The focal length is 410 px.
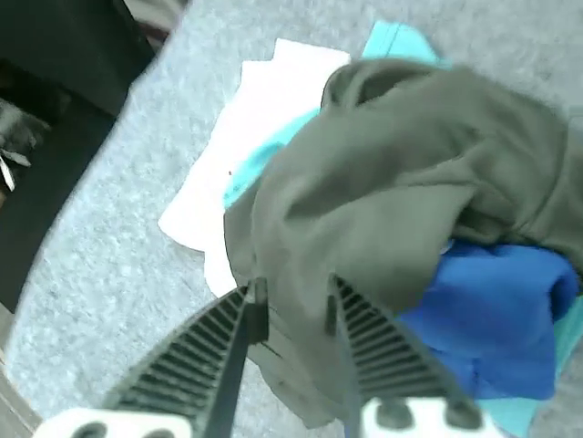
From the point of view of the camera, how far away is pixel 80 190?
0.370m

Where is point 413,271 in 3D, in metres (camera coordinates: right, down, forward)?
(0.046, 0.019, 0.155)

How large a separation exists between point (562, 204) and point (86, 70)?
0.513 meters

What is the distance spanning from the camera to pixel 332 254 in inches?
6.33

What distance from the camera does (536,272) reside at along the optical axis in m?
0.169

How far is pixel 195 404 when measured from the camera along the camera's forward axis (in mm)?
81

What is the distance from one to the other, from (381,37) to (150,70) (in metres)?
0.209

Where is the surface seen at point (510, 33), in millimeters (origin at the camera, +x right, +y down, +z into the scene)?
(150, -126, 280)

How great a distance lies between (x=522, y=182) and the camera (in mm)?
184

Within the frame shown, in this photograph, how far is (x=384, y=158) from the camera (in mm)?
184

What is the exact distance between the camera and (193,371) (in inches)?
3.52

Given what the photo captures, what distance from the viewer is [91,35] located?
0.428 metres

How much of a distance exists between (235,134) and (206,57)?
0.084 meters

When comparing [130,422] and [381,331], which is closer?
[130,422]

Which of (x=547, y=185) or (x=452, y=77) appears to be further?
(x=452, y=77)

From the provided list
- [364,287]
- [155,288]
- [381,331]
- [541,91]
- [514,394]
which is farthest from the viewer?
[155,288]

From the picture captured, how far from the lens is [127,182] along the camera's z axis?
13.98 inches

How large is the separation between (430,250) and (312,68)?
0.212m

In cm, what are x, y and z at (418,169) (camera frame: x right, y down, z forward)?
(5.9, -2.3, 18.9)

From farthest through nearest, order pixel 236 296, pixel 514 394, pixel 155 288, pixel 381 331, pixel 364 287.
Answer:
1. pixel 155 288
2. pixel 514 394
3. pixel 364 287
4. pixel 236 296
5. pixel 381 331

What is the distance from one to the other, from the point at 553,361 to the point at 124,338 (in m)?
0.284

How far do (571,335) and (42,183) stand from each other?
2.624 feet

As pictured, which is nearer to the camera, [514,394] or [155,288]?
[514,394]
